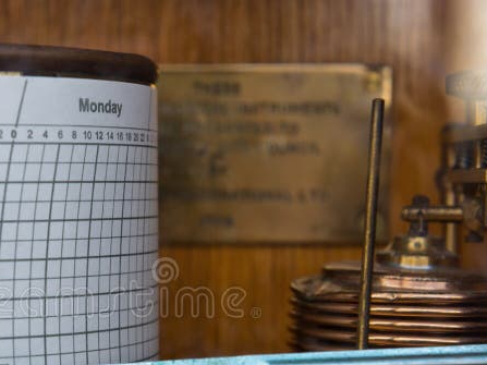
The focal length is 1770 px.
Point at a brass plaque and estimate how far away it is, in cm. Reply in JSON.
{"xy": [267, 151], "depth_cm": 42.2}
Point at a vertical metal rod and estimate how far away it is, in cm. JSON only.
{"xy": [365, 327], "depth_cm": 37.8}
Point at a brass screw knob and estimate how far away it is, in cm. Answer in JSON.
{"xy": [482, 92], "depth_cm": 39.5}
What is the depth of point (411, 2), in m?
0.404
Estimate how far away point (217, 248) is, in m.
0.415
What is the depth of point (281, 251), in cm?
42.2
